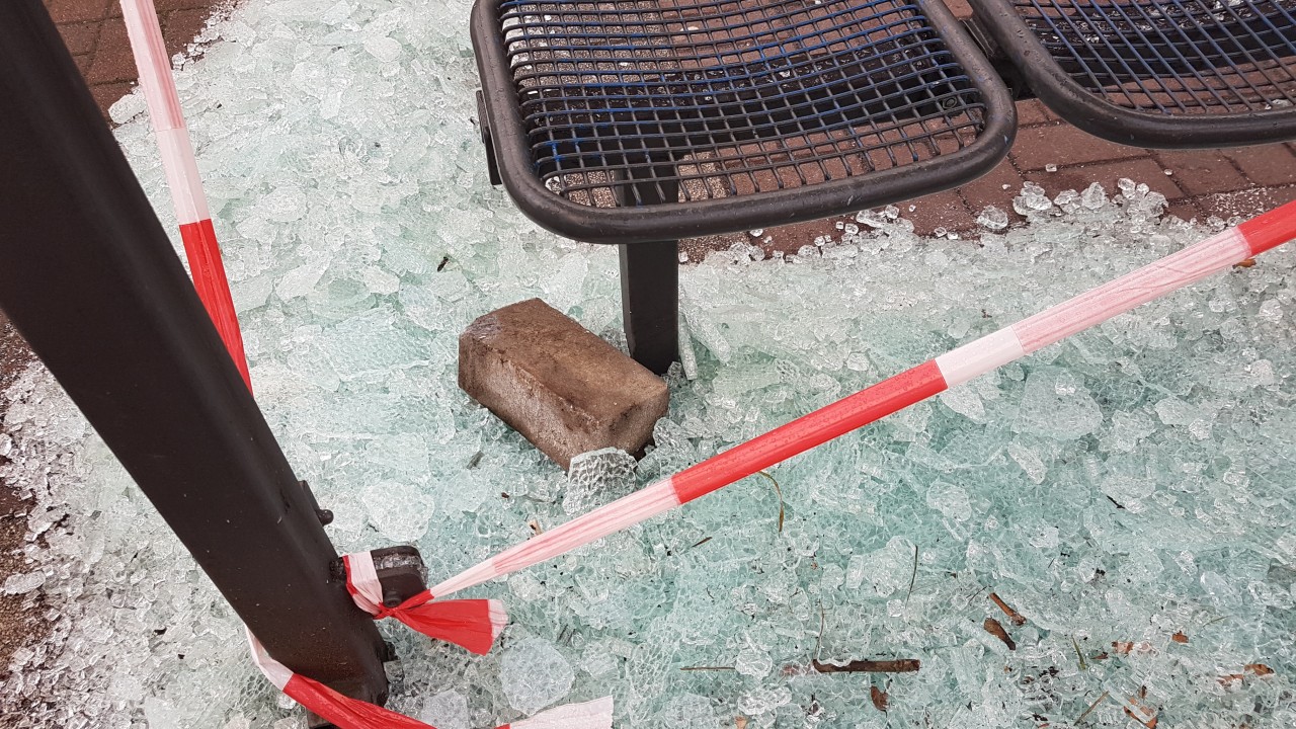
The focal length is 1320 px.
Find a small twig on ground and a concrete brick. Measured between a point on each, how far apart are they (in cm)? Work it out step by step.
Small twig on ground: at (870, 665), depth ≈ 112.2 cm
Concrete brick: at (558, 382), depth ≈ 123.3 cm
Difference across the image ≈ 36.5 cm
Depth difference = 123.3 − 112.2 = 11.1 cm
Total distance = √(difference across the image² + depth difference²) = √(36.5² + 11.1²) = 38.2 cm
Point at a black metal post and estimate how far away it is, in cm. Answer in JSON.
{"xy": [651, 279], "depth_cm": 121.4}
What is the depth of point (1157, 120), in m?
0.932
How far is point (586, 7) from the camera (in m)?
1.090
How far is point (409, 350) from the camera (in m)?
1.378
